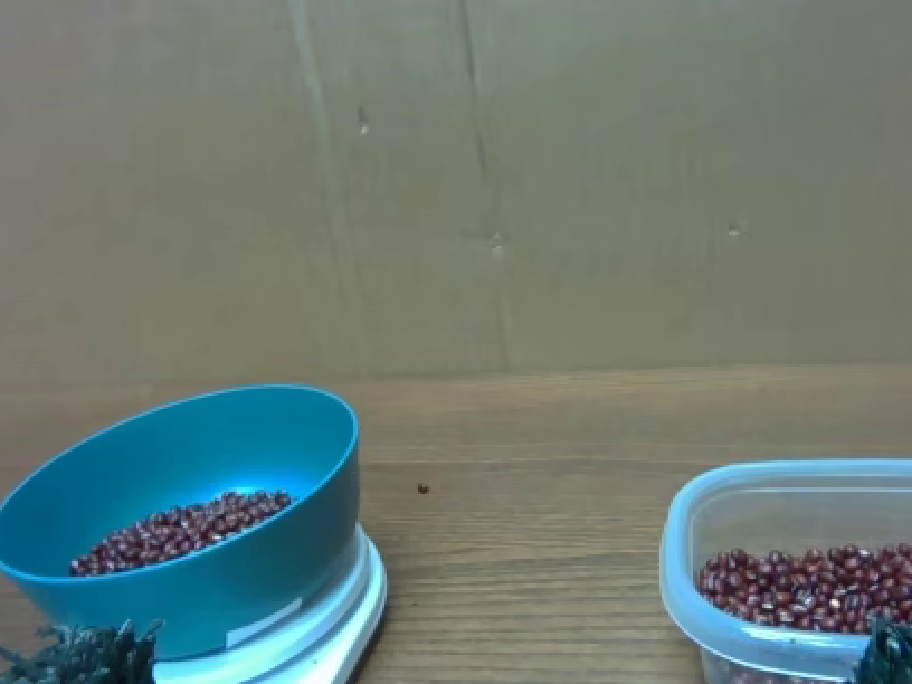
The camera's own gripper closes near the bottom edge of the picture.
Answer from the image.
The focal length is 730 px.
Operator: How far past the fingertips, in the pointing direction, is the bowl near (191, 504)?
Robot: 27.8 cm
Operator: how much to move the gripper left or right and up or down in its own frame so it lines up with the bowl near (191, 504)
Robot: 18.3 cm to the left, 15.5 cm down
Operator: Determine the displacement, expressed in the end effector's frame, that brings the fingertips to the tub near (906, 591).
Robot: 16.7 cm to the right, 12.9 cm down, 17.2 cm forward
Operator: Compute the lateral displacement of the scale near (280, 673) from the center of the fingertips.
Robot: 10.2 cm to the left
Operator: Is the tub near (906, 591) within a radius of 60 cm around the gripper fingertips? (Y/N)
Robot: Y
